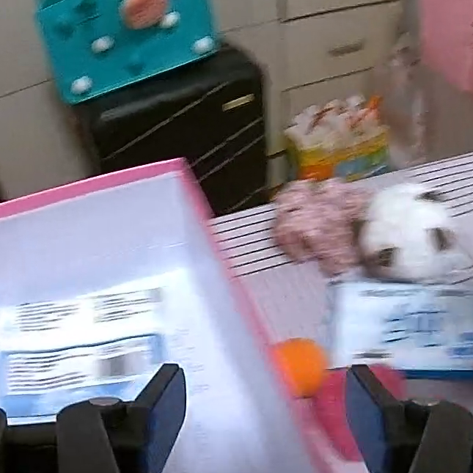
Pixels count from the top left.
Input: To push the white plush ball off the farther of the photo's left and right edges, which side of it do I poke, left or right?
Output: Right.
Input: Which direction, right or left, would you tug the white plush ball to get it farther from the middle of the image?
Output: Right.
